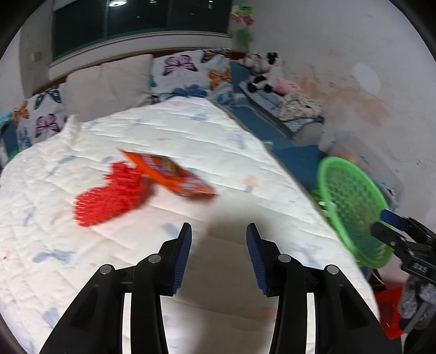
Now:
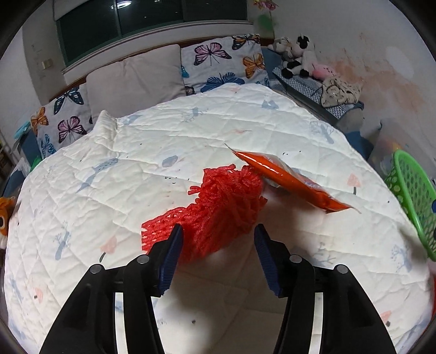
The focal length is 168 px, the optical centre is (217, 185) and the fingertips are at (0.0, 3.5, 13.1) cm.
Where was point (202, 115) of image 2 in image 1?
[141, 125]
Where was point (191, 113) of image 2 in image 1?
[135, 123]
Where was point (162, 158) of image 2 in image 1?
[102, 157]
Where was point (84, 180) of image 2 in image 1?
[50, 170]
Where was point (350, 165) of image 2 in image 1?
[253, 167]
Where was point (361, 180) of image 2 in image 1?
[262, 180]
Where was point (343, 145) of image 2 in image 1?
[255, 151]
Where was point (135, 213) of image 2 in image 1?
[76, 193]
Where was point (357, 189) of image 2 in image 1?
[254, 188]
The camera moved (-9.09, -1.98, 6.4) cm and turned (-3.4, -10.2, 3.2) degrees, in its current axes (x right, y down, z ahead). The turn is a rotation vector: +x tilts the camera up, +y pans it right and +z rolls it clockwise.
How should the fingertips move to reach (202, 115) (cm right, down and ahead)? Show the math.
In image 1: (141, 125)
Lens distortion: too large to triangulate
Depth: about 28.5 cm
Right of the camera: about -2.7 cm
Down from the camera: about -12.5 cm
From the fingertips = (right, down, depth) - fingertips = (-2.7, -12.5, 28.5) - (0.0, 3.5, 13.1) = (-2.7, -16.0, 15.4) cm
Would closing now pinch that exact spot? no
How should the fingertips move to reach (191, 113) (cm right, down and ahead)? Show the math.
In image 1: (135, 123)
Lens distortion: too large to triangulate
Depth: about 29.5 cm
Right of the camera: about -4.9 cm
Down from the camera: about -13.6 cm
From the fingertips = (right, down, depth) - fingertips = (-4.9, -13.6, 29.5) - (0.0, 3.5, 13.1) = (-4.9, -17.1, 16.4) cm
Would closing now pinch that exact spot? no
